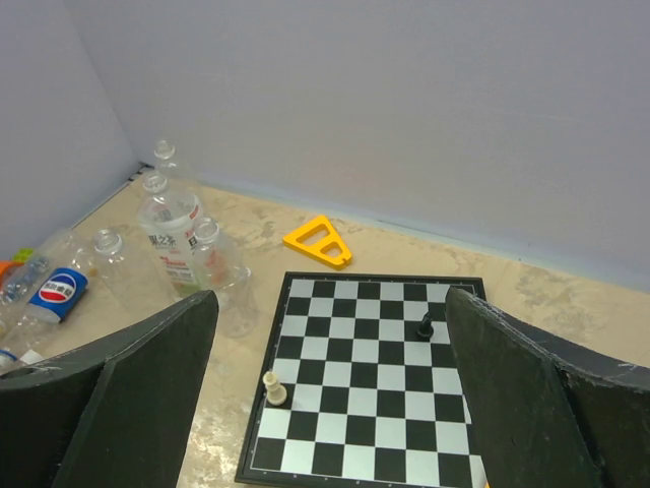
To shove the blue label located at 66,284 toward the middle of the image, which side of it do you press on, left or right?
a: left
b: right
a

Would pulling the blue label located at 66,284 toward the bottle located at 168,210 mean dragging it to the right in the image?
a: no
b: yes
b

Trimming the image upward from its lower edge, which of the bottle located at 168,210 or the blue label located at 66,284 is the first to be trimmed off?
a: the bottle
b: the blue label
b

To get the bottle located at 168,210 more centred, should the arm rotate the camera a bit left?
a: no
b: yes
b

